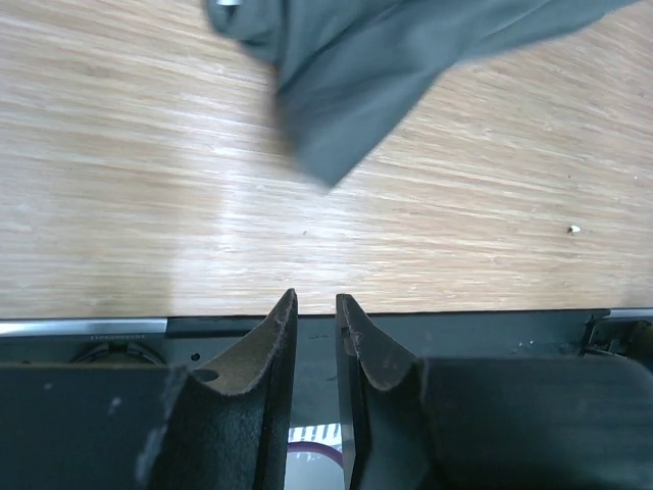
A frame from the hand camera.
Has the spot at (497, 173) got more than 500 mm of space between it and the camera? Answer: No.
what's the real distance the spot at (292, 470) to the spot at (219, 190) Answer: Approximately 26 cm.
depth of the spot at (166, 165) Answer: I'd say 26 cm.
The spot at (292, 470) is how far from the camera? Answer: It's about 36 cm away.
